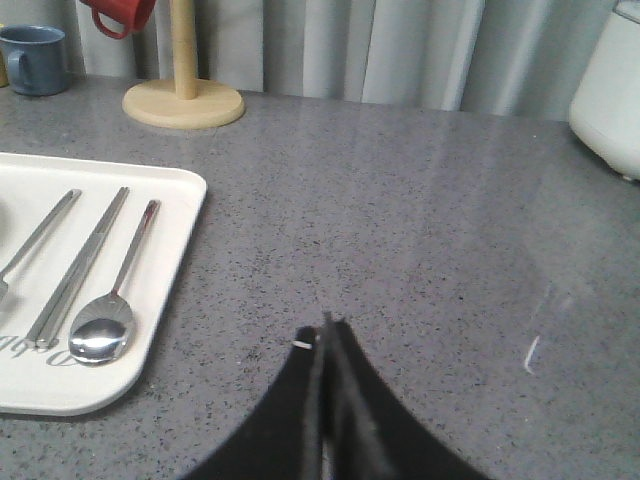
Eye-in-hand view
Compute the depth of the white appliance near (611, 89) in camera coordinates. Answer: Roughly 56.5 centimeters from the viewpoint.
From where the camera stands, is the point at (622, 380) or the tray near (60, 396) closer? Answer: That's the tray near (60, 396).
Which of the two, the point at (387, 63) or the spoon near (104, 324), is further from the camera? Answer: The point at (387, 63) is deeper.
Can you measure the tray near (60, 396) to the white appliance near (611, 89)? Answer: Somewhere around 61.2 centimeters.
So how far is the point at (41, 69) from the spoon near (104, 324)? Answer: I get 43.2 centimeters.
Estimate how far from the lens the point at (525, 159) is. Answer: I'd estimate 61.0 centimeters.
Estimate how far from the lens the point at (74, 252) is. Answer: It's about 38.2 centimeters away.
